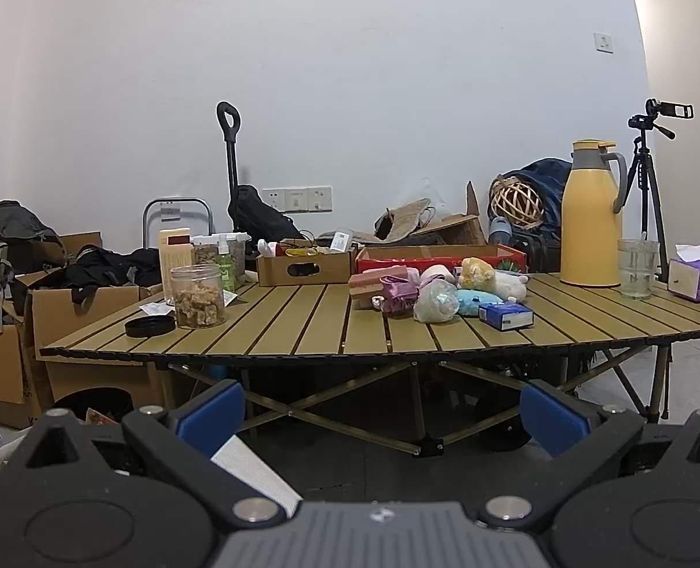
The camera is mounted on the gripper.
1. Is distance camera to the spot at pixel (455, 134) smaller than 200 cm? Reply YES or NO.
YES
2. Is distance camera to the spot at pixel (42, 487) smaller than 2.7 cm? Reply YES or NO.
NO
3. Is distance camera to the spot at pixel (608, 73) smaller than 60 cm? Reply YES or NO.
NO
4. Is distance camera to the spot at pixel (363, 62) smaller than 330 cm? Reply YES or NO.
YES
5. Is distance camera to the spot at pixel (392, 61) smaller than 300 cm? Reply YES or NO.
YES
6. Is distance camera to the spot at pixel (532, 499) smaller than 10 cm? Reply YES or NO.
YES
